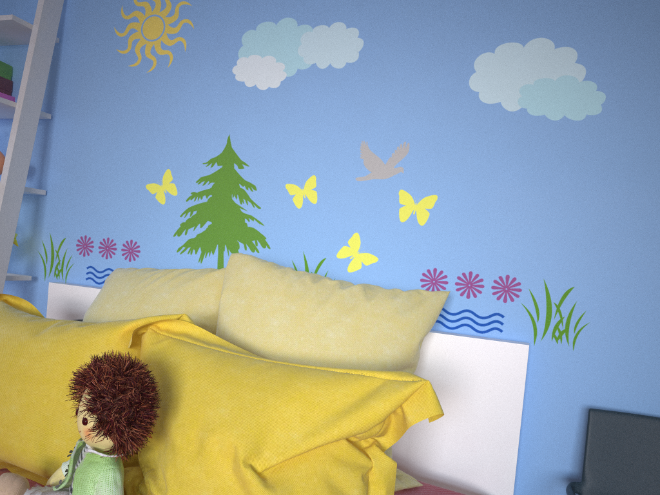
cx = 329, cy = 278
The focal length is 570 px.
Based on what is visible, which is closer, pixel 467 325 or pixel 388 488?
pixel 388 488

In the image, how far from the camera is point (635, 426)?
1369 mm

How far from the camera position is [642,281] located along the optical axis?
1.42 m

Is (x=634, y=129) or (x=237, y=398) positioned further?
(x=634, y=129)

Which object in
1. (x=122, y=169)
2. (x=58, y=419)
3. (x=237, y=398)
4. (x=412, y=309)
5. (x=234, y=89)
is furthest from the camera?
(x=122, y=169)

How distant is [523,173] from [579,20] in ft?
1.33

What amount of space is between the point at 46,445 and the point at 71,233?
1053mm

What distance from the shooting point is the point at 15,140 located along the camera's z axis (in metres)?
1.86

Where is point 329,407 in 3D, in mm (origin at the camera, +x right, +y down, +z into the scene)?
(-2, 228, 1017)

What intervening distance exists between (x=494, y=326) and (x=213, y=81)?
114 centimetres

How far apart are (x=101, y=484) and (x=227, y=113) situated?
1.22 meters

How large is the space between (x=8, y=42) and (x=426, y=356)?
1.85m

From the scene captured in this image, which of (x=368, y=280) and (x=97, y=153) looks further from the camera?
(x=97, y=153)

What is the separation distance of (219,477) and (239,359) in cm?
24

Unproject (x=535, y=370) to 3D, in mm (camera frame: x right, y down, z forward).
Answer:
(541, 240, 1500)

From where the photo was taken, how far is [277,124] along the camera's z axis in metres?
1.74

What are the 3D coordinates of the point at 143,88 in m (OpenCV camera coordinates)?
(-0.62, -0.64, 1.91)

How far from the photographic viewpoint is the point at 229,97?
1.80m

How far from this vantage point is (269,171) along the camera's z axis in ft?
5.76

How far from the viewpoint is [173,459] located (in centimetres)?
102

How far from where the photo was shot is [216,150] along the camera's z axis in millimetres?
1816

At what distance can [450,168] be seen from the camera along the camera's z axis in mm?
1573

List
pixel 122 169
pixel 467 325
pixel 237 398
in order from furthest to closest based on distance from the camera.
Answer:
1. pixel 122 169
2. pixel 467 325
3. pixel 237 398
